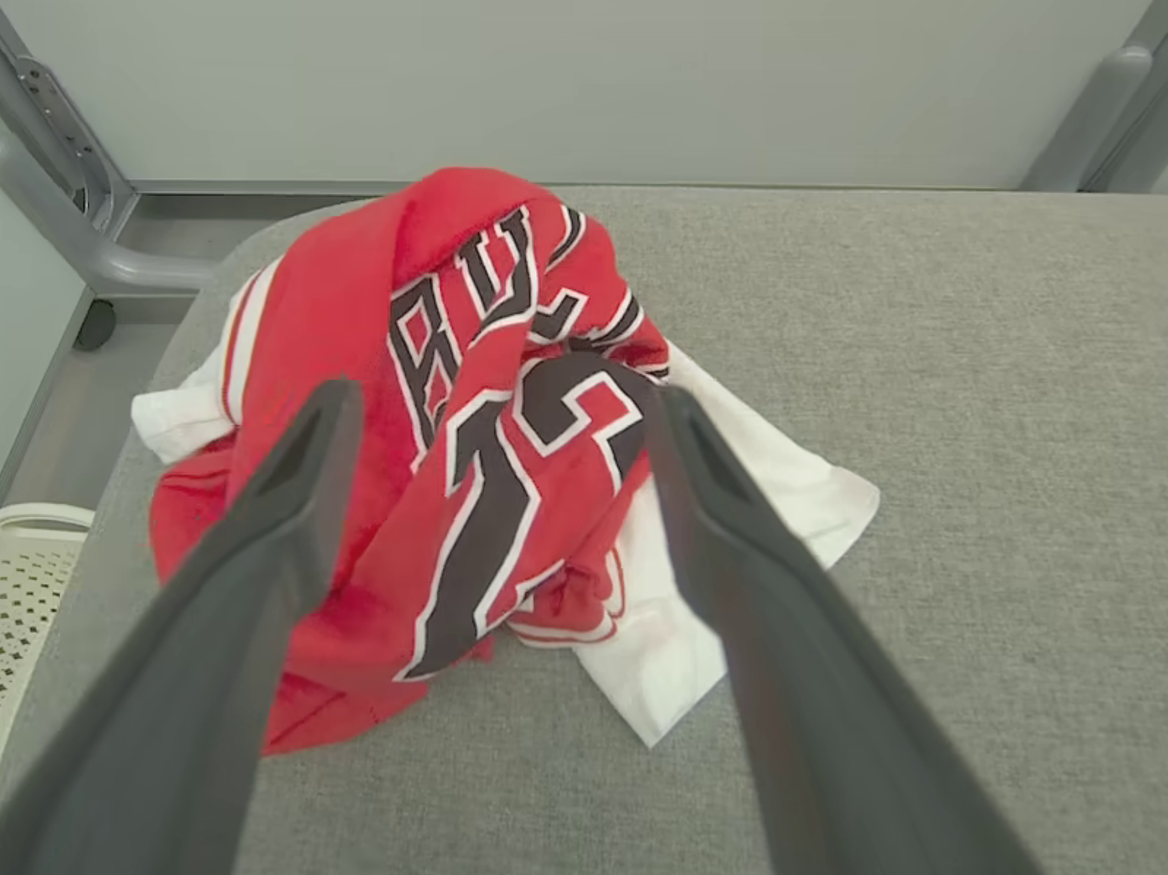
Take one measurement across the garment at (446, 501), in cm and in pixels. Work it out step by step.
Real span ≈ 17.2 cm
Edge pixels: (234, 298), (675, 719)
Apparent span = sqrt((675 - 234)^2 + (719 - 298)^2) = 610 px
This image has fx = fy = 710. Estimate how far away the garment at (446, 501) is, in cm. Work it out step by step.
Distance from the camera = focal length * real span / apparent span = 710 * 17.2 / 610 = 20.0 cm
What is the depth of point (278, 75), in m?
0.649
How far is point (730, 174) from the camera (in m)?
0.682
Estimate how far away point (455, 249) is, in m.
0.196
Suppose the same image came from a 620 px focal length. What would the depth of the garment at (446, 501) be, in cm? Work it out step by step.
Distance from the camera = focal length * real span / apparent span = 620 * 17.2 / 610 = 17.5 cm
